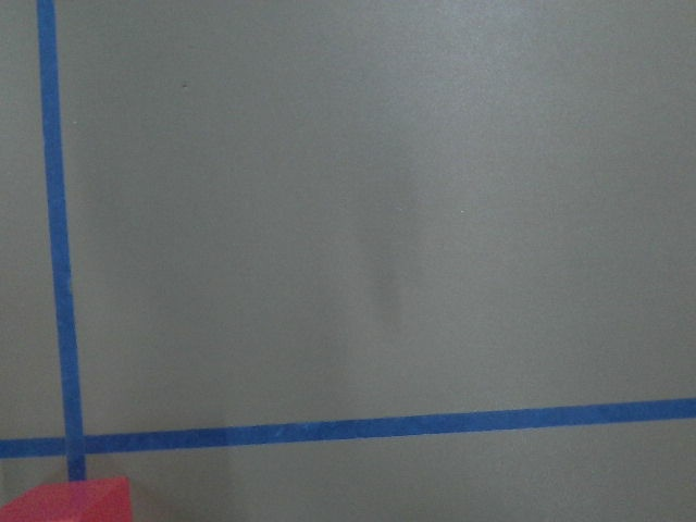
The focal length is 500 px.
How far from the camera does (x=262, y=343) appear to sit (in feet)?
0.86

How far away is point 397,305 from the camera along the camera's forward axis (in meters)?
0.26

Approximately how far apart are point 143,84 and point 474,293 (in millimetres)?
208

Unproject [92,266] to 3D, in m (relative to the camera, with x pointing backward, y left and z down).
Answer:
(-0.269, 0.137, 0.004)

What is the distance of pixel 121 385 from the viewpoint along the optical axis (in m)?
0.27

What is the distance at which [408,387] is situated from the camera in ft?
0.85

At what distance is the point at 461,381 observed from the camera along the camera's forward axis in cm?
25.9

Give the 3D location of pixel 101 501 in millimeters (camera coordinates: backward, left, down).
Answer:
(-240, 118, 116)

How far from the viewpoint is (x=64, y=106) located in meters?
0.27

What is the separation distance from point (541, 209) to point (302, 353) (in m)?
0.14

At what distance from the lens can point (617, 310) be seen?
25.5cm

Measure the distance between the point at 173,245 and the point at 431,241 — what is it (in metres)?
0.14

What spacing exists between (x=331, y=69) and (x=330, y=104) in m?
0.02

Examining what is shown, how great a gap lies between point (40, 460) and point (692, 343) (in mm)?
346

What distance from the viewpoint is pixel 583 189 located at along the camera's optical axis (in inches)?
10.13

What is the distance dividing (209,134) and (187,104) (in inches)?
0.78

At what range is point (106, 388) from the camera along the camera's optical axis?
267 millimetres

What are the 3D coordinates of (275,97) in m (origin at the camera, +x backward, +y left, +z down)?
(-0.266, 0.038, -0.086)
